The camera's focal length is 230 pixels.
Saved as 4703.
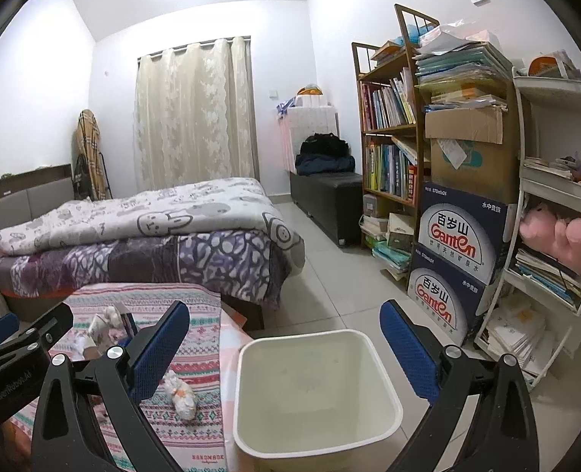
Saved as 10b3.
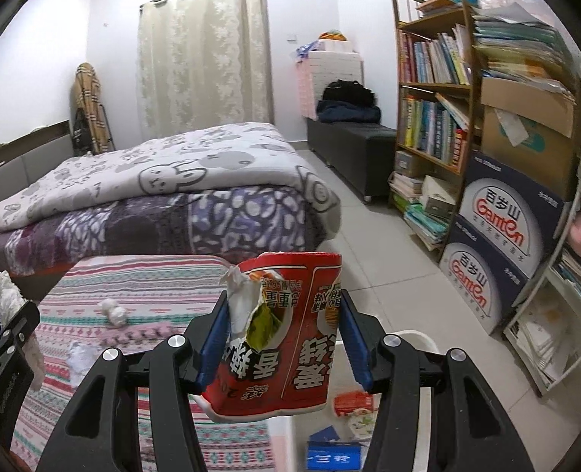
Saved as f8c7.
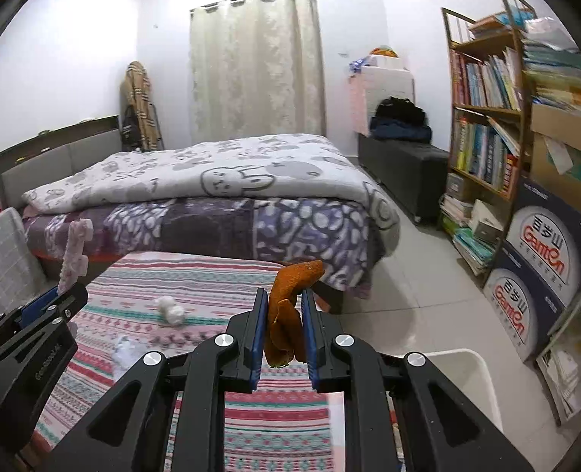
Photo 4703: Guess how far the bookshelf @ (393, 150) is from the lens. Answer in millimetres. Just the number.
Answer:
985
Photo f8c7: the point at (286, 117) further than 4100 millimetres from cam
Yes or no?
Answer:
No.
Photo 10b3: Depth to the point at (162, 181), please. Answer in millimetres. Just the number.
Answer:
544
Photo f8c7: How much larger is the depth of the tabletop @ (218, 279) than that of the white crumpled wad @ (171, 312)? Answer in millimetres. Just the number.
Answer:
120
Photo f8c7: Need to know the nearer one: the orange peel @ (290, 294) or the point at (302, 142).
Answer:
orange peel @ (290, 294)
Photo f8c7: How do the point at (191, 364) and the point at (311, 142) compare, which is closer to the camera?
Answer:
point at (191, 364)
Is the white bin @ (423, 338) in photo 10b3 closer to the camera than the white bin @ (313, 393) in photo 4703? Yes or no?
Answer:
Yes.
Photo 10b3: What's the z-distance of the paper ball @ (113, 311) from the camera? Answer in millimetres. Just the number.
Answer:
298
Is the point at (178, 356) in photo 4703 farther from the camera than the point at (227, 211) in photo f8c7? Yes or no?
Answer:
No.
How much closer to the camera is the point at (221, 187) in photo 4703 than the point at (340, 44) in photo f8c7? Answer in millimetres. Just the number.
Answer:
395
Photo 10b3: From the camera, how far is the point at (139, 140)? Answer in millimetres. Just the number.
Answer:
2123
